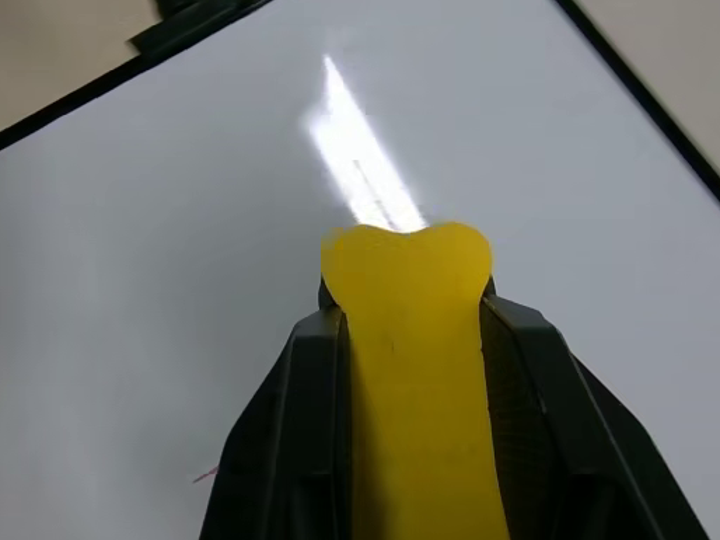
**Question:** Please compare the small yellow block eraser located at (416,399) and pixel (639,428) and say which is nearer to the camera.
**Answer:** Pixel (639,428).

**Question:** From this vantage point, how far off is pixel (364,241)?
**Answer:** 10.4cm.

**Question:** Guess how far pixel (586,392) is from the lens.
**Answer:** 7.0cm.

